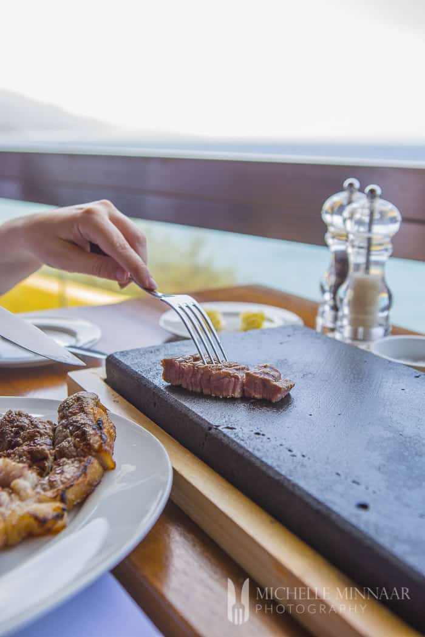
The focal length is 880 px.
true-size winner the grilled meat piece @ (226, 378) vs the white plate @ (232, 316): The white plate
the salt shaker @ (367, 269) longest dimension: 16.2 centimetres
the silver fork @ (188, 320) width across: 2.0 centimetres
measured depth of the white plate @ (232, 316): 98.2 centimetres
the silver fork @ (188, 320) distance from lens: 71.6 centimetres
